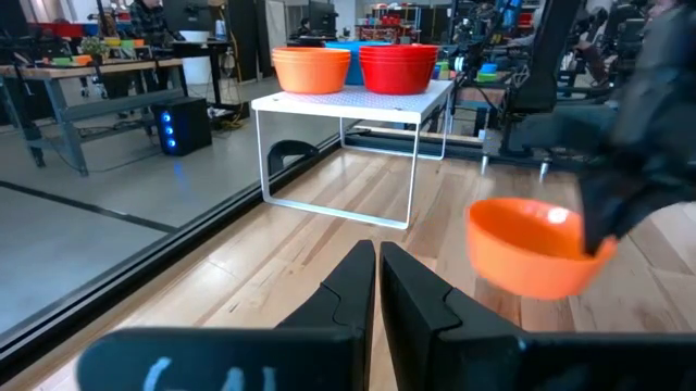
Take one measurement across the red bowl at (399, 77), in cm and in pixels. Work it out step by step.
Actual size ≈ 9.4 cm
Edge pixels: (364, 76), (429, 78)
Apparent size = √((429 − 364)² + (78 − 76)²) = 65 px
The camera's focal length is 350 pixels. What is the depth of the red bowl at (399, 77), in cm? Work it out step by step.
Distance = focal length × actual size / apparent size = 350 × 9.4 / 65 = 50.6 cm
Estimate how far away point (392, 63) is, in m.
0.472
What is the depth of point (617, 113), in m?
0.272
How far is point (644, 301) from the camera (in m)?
0.333
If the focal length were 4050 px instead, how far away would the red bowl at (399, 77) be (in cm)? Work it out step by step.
Distance = focal length × actual size / apparent size = 4050 × 9.4 / 65 = 585.7 cm
